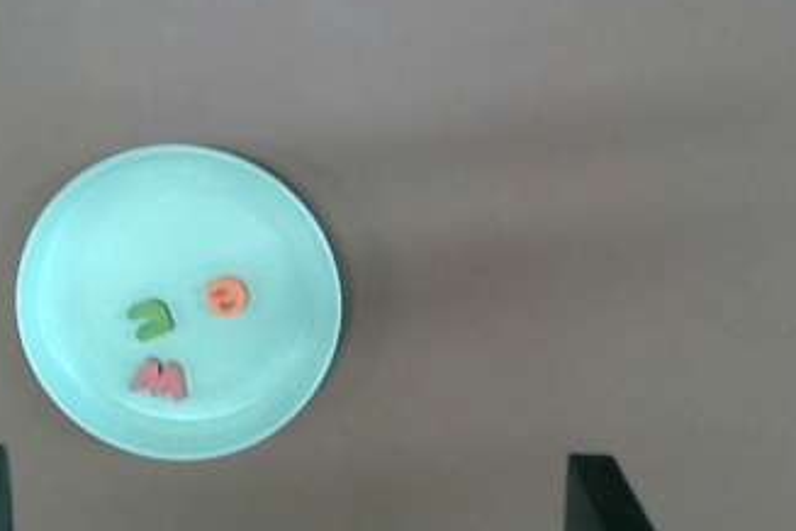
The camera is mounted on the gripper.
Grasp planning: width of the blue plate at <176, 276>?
Close to 19.6 cm.
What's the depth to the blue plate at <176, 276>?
It's 59.2 cm away.
